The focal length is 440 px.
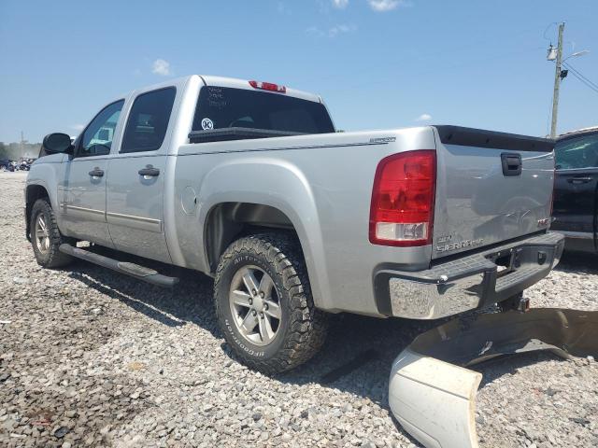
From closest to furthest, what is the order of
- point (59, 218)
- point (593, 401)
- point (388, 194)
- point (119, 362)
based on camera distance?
point (388, 194) < point (593, 401) < point (119, 362) < point (59, 218)

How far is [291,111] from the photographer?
4352 mm

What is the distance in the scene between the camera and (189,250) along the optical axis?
332cm

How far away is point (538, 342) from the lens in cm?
304

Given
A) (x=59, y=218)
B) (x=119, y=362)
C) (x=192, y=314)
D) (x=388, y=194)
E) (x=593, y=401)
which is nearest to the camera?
(x=388, y=194)

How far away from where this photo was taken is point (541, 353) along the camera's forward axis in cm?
308

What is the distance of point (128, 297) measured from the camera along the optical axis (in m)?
4.46

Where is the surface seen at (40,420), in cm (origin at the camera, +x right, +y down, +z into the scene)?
(-140, 107, 239)

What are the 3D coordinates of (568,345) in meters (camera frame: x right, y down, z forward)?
(1.92, 0.87, 3.13)

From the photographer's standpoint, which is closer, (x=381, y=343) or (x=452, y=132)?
(x=452, y=132)

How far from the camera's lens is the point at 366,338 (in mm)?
3420

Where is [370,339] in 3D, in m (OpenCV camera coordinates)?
(0.55, 0.89, 3.40)

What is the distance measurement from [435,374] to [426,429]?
26 cm

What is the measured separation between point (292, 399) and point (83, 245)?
5538mm

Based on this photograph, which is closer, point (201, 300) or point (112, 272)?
point (201, 300)

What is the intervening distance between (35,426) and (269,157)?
6.42 ft

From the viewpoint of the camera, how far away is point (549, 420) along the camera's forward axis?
93.7 inches

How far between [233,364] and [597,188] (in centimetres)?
436

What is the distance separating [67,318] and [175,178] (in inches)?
66.6

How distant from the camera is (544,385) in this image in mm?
2723

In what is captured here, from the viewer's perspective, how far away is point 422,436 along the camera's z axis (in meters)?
2.13

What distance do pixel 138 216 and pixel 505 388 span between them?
2981 millimetres

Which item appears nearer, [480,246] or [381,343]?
[480,246]
